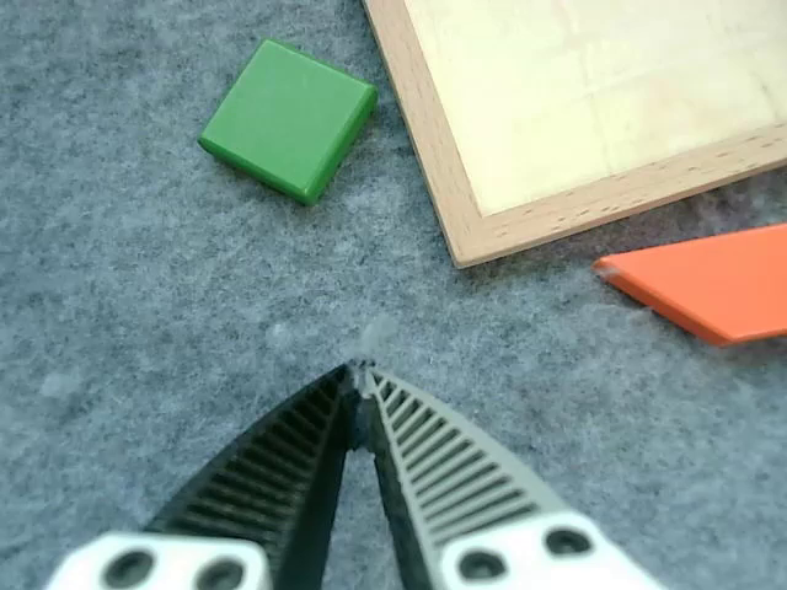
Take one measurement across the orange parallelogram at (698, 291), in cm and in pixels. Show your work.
Actual size ≈ 2.3 cm
Opposite edges: (689, 241), (707, 340)
Size in the image = √((707 - 689)² + (340 - 241)²) = 101 px
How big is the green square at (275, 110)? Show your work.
Actual size ≈ 3.6 cm
Opposite edges: (231, 86), (348, 151)
Size in the image = √((348 - 231)² + (151 - 86)²) = 134 px
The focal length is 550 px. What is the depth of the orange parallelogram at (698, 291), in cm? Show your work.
Depth = focal length × actual size / size in the image = 550 × 2.3 / 101 = 12.5 cm
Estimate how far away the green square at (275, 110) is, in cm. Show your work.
Depth = focal length × actual size / size in the image = 550 × 3.6 / 134 = 14.8 cm
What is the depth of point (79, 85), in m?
0.162
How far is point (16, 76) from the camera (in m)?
0.165
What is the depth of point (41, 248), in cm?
15.5
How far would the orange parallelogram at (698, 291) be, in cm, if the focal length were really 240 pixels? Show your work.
Depth = focal length × actual size / size in the image = 240 × 2.3 / 101 = 5.5 cm
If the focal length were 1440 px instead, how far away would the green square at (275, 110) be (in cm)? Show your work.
Depth = focal length × actual size / size in the image = 1440 × 3.6 / 134 = 38.7 cm
